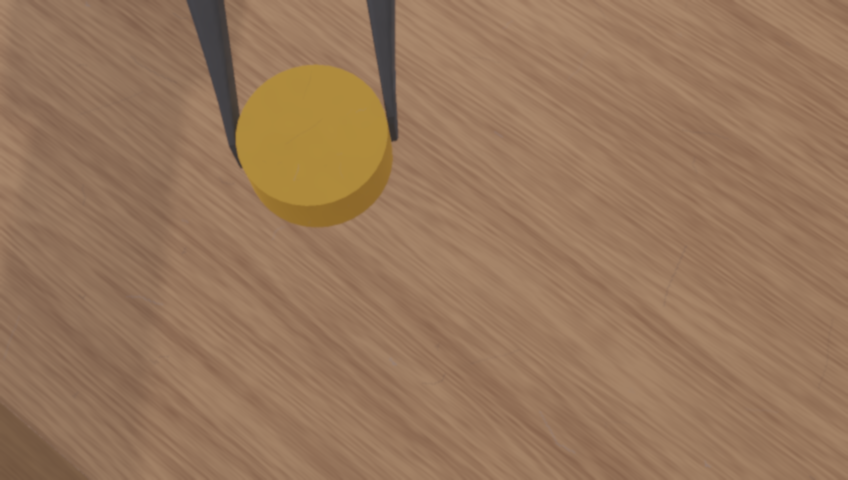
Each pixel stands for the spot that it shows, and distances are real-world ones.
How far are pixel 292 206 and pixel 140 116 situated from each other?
0.29 metres

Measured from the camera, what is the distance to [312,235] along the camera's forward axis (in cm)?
63.9

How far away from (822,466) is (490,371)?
0.503 ft

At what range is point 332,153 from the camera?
1.311 ft

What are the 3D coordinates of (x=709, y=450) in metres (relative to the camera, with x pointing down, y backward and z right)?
(0.094, -0.595, 0.128)

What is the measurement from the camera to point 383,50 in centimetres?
41.1

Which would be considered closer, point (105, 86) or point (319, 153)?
point (319, 153)

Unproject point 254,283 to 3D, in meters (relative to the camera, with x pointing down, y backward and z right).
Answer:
(0.021, -0.629, -0.080)

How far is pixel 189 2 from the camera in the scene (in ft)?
1.38

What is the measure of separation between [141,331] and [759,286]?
0.952ft

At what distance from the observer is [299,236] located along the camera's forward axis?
2.095 feet

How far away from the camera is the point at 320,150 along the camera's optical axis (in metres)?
0.40

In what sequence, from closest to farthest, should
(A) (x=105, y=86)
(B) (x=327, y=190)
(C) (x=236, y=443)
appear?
(B) (x=327, y=190)
(C) (x=236, y=443)
(A) (x=105, y=86)

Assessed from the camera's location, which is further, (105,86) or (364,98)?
(105,86)

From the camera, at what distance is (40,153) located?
0.66m

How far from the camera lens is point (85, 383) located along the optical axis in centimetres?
61.0

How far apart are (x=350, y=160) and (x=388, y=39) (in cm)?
4.2
